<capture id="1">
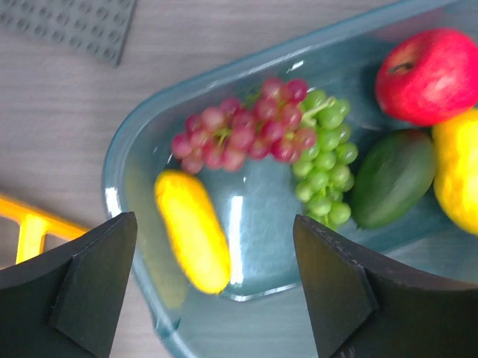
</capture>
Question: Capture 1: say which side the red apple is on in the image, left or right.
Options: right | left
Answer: right

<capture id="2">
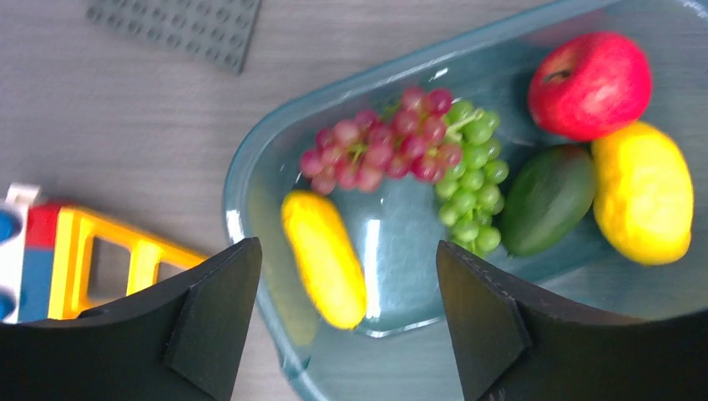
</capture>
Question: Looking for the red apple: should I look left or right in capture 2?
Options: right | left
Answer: right

